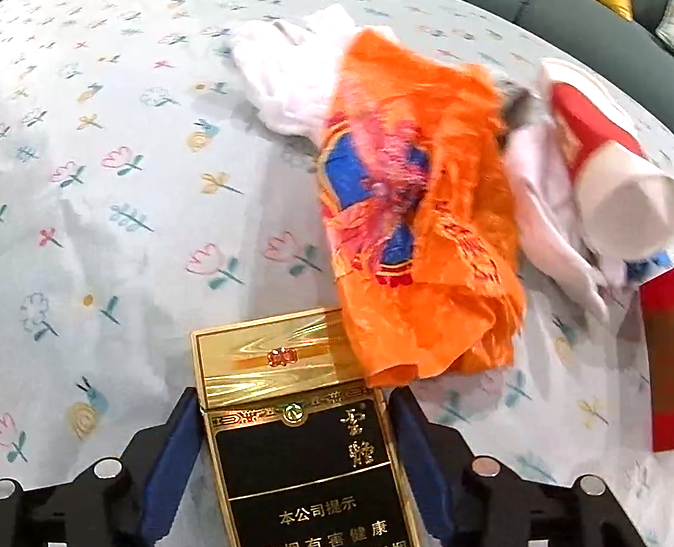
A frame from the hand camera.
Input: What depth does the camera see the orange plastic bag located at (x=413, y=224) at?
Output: 122 mm
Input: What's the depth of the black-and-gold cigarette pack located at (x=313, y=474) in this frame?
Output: 99 mm
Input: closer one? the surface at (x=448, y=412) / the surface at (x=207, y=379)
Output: the surface at (x=207, y=379)
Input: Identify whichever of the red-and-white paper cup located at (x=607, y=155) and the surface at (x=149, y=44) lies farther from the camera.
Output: the surface at (x=149, y=44)
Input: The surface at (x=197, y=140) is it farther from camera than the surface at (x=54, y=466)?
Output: yes
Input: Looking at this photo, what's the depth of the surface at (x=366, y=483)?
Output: 99 mm
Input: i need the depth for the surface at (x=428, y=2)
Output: 292 mm
